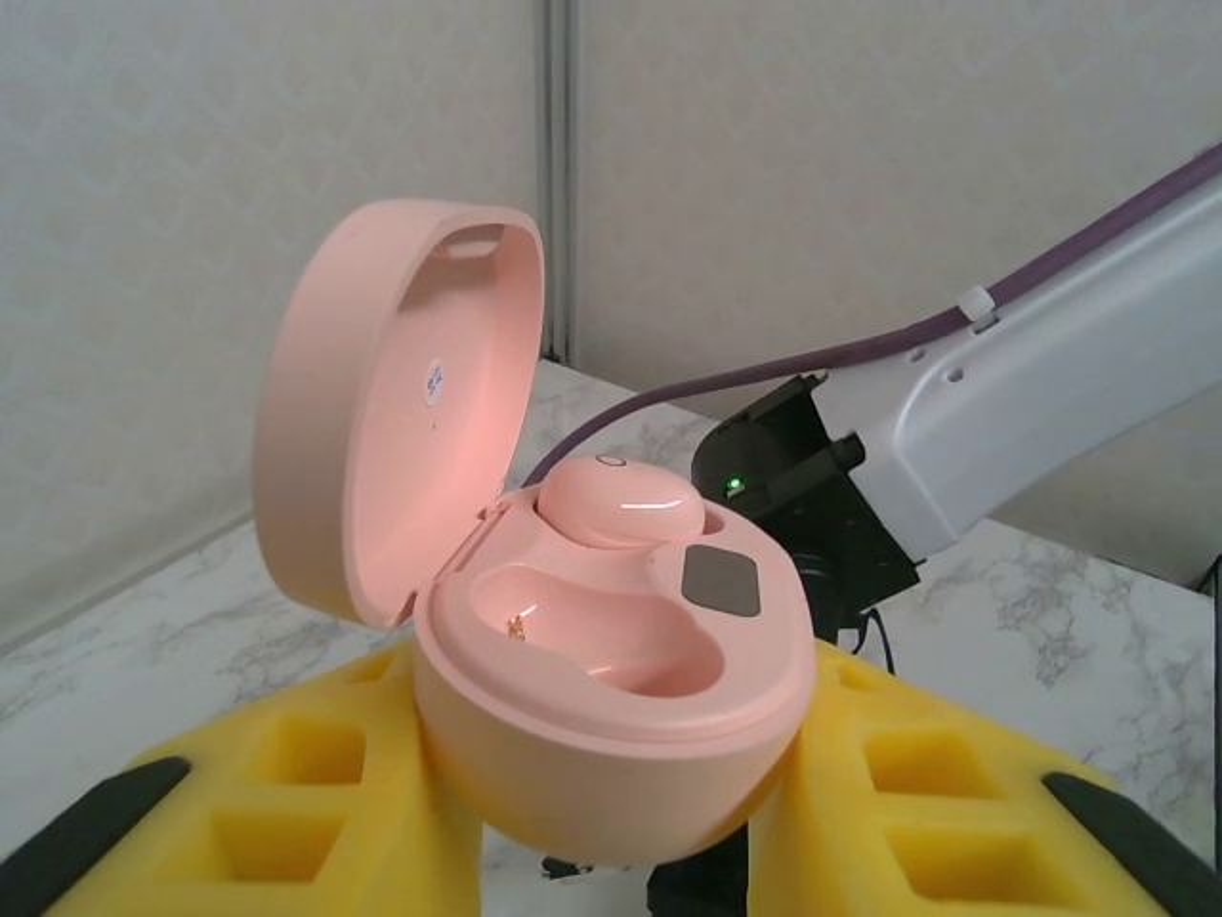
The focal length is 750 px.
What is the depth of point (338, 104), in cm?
61.0
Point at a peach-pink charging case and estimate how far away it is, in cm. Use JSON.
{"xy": [613, 736], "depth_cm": 5.6}
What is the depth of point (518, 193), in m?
0.836
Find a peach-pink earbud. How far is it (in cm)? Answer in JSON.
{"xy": [604, 501], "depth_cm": 8.8}
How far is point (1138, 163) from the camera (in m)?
0.562
